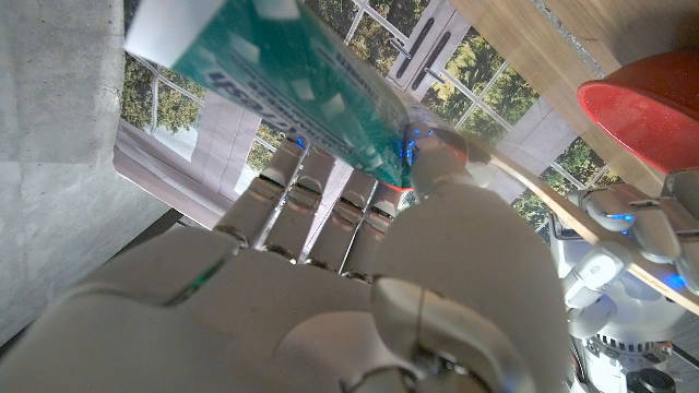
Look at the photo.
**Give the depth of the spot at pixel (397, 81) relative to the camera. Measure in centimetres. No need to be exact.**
Around 58 cm

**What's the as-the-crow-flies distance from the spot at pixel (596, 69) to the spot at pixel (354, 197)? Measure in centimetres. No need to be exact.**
Around 40 cm

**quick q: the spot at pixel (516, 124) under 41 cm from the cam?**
No

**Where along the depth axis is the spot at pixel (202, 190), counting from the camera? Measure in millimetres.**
Around 791 mm

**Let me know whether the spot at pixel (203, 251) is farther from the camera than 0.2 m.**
No

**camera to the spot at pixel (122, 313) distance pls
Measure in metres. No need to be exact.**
Around 0.05 m

